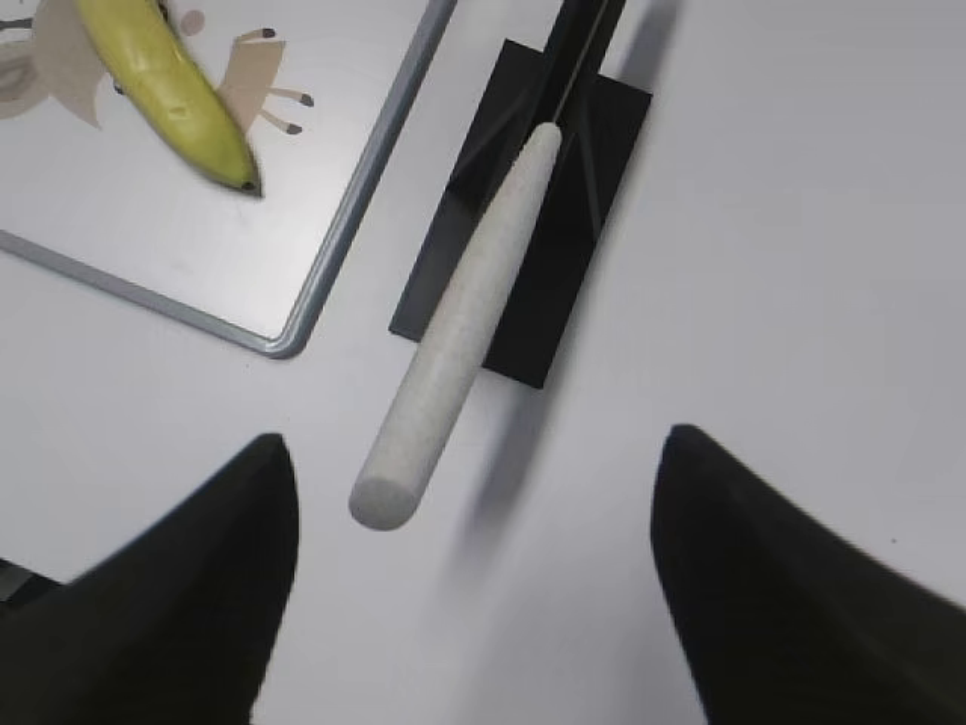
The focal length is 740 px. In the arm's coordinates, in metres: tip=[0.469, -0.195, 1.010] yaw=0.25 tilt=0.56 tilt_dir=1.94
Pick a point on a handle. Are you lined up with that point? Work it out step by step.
Handle: at (430, 396)
Spot straight below the gripper: (504, 454)
Error right in the picture ≈ -0.018 m
Error up in the picture ≈ 0.019 m
Picture right, in the arm's axes = (cos(yaw), sin(yaw)) = (cos(0.25), sin(0.25)) = (0.969, 0.247)
Picture up, in the arm's axes = (-sin(yaw), cos(yaw)) = (-0.247, 0.969)
Move = error right × picture right + error up × picture up = -0.018 × (0.969, 0.247) + 0.019 × (-0.247, 0.969) = (-0.022, 0.014) m
Target = tip + move = (0.469, -0.195) + (-0.022, 0.014) = (0.447, -0.181) m
Length of the move = √((-0.022)² + 0.014²) = 0.026 m
Lined up (within 0.02 m)? 0.026 ≥ 0.02, so no
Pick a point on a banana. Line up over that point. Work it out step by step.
Banana: at (136, 44)
Spot straight below the gripper: (504, 454)
Error right in the picture ≈ -0.159 m
Error up in the picture ≈ 0.179 m
Picture right, in the arm's axes = (cos(yaw), sin(yaw)) = (cos(0.25), sin(0.25)) = (0.969, 0.247)
Picture up, in the arm's axes = (-sin(yaw), cos(yaw)) = (-0.247, 0.969)
Move = error right × picture right + error up × picture up = -0.159 × (0.969, 0.247) + 0.179 × (-0.247, 0.969) = (-0.198, 0.134) m
Target = tip + move = (0.469, -0.195) + (-0.198, 0.134) = (0.271, -0.061) m
Length of the move = √((-0.198)² + 0.134²) = 0.239 m
Lined up to begin with (within 0.02 m)? 0.239 ≥ 0.02, so no
